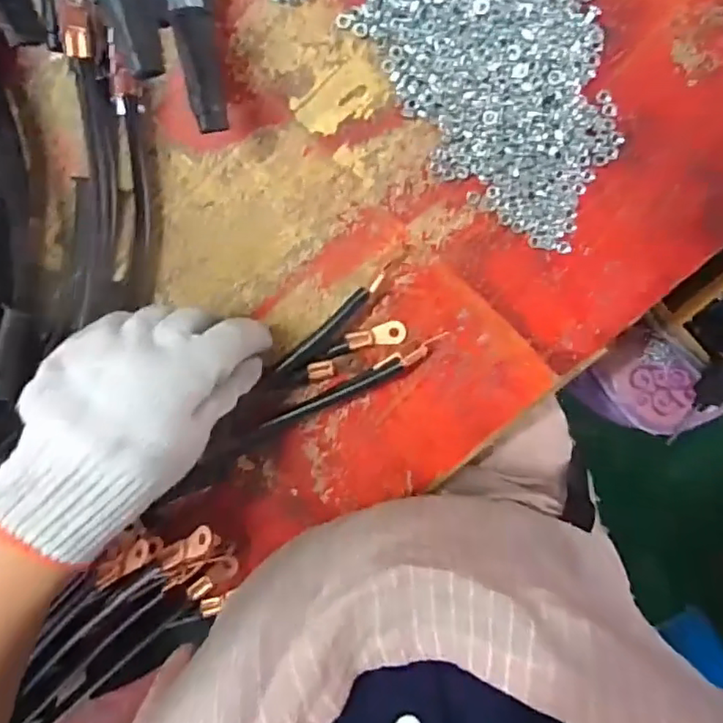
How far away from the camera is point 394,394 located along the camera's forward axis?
1.269 feet

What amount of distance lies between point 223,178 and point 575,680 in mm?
297

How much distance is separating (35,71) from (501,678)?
1.267ft

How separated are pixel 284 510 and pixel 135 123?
26.8 centimetres

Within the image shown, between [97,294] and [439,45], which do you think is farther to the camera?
[97,294]

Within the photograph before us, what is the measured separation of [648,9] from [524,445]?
12.85 inches

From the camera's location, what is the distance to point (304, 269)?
362 millimetres

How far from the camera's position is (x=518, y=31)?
11.74 inches

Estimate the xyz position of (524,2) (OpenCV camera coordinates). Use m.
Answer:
(0.091, -0.202, 0.298)

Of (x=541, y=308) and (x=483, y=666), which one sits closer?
(x=483, y=666)

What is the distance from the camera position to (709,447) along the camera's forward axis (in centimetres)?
136.8

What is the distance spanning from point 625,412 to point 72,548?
25.10 inches

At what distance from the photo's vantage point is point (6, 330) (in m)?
0.345

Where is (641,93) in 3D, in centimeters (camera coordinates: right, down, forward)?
(16.7, -16.2, 32.7)

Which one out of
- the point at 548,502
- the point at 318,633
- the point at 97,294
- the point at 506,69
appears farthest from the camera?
the point at 548,502

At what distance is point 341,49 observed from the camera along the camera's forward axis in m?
0.319

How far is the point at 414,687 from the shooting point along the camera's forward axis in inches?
8.88

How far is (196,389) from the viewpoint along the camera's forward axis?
11.47 inches

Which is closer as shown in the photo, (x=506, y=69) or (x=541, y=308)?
(x=506, y=69)

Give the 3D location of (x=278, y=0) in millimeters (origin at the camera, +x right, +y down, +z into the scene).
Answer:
(-48, -210, 308)

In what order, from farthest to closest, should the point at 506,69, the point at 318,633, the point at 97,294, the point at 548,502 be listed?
the point at 548,502
the point at 97,294
the point at 506,69
the point at 318,633

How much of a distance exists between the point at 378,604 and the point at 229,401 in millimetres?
148

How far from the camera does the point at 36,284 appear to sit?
364mm
